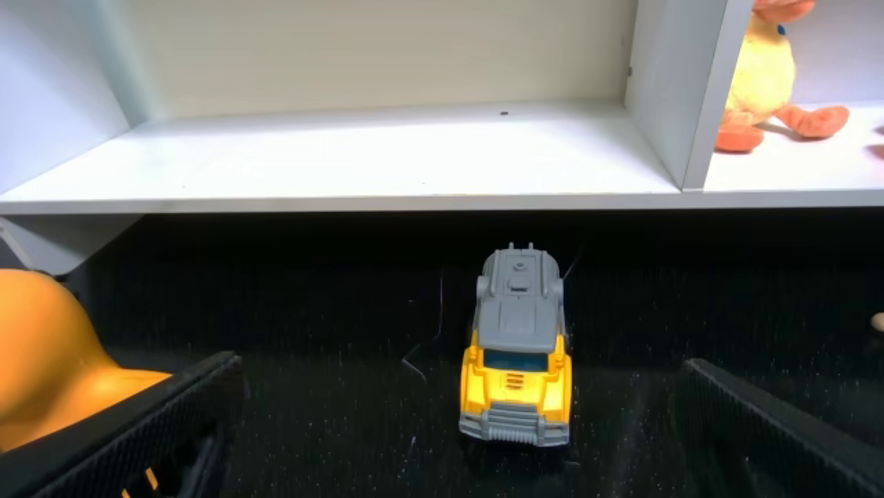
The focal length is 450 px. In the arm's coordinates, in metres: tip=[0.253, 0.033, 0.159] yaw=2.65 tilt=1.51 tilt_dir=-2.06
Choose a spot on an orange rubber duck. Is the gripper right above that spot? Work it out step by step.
Orange rubber duck: pixel (49, 352)
Where the gripper would land: below the image
Gap right in the image ~ -0.164 m
Gap up in the image ~ 0.060 m
Image right, in the arm's axes = (cos(yaw), sin(yaw)) = (cos(2.65), sin(2.65)) = (-0.882, 0.472)
Image up, in the arm's axes = (-sin(yaw), cos(yaw)) = (-0.472, -0.882)
Move = gap right * image right + gap up * image up = -0.164 * (-0.882, 0.472) + 0.060 * (-0.472, -0.882) = (0.116, -0.130) m
New position = tip + move = (0.253, 0.033) + (0.116, -0.130) = (0.369, -0.097) m
Length of the move = sqrt(0.116**2 + (-0.130)**2) = 0.174 m
Lined up (within 0.02 m)? 0.174 >= 0.02, so no
